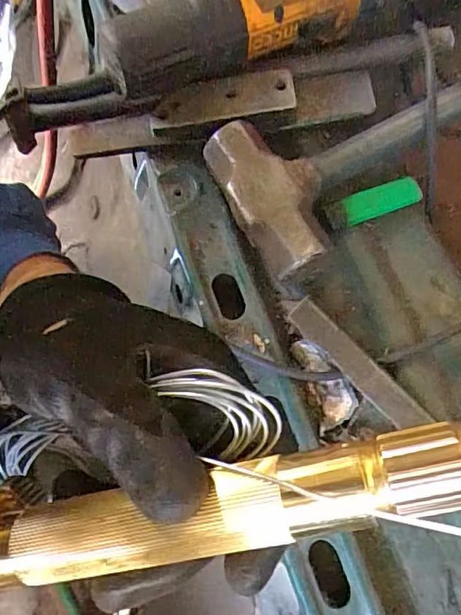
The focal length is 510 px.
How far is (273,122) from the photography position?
40.1 centimetres

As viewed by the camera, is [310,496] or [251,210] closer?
[310,496]

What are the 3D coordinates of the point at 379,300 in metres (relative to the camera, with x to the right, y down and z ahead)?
(0.110, -0.005, 0.371)

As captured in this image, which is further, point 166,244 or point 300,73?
point 166,244

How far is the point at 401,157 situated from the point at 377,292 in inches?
4.49

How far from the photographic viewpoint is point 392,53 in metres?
0.410

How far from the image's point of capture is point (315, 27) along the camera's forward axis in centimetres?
40.5

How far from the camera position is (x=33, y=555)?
186 mm

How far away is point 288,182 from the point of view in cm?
36.1

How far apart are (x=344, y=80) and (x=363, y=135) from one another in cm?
6.6

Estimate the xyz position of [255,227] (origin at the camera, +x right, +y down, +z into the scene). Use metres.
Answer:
(0.018, -0.058, 0.367)

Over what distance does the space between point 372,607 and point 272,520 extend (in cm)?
19.8

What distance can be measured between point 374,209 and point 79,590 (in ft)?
1.450

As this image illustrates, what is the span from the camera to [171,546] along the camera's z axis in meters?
0.172

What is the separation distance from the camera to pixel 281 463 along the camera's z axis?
0.165 metres

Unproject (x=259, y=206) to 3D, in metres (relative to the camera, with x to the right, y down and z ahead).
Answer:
(0.021, -0.072, 0.364)

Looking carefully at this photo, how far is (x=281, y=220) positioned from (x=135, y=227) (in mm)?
211

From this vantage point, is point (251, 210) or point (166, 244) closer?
point (251, 210)

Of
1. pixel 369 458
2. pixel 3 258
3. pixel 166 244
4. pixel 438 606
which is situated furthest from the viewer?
pixel 166 244

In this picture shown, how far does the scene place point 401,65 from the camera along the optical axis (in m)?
0.414

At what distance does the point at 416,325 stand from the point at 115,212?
351 millimetres

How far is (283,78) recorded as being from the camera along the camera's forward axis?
0.401 m

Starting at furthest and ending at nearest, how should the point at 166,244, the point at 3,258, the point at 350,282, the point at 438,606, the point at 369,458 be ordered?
the point at 166,244, the point at 350,282, the point at 438,606, the point at 3,258, the point at 369,458
